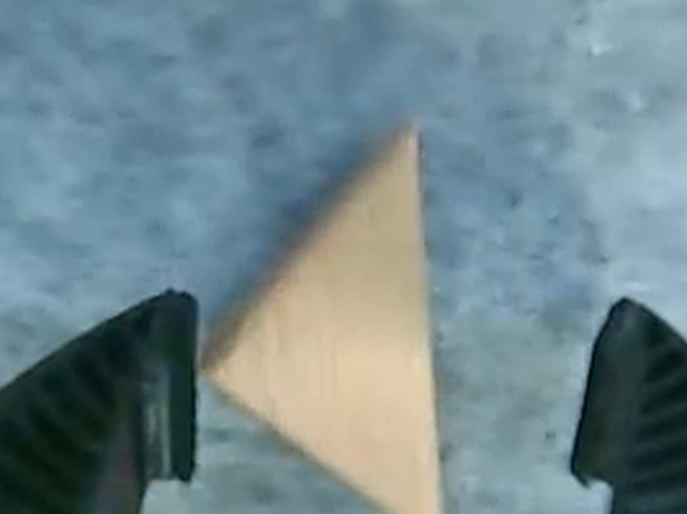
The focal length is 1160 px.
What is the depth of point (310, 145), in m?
0.123
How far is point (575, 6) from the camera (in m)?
0.119
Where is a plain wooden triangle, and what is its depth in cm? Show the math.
Pixel: (348, 368)
Opposite edges: (205, 352), (431, 337)
Size in pixels = sqrt((431 - 205)^2 + (352 - 337)^2) = 226 px
Physical size ≈ 2.4 cm
Distance = focal length * physical size / size in pixels = 1160 * 2.4 / 226 = 12.3 cm
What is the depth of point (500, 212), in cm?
12.5
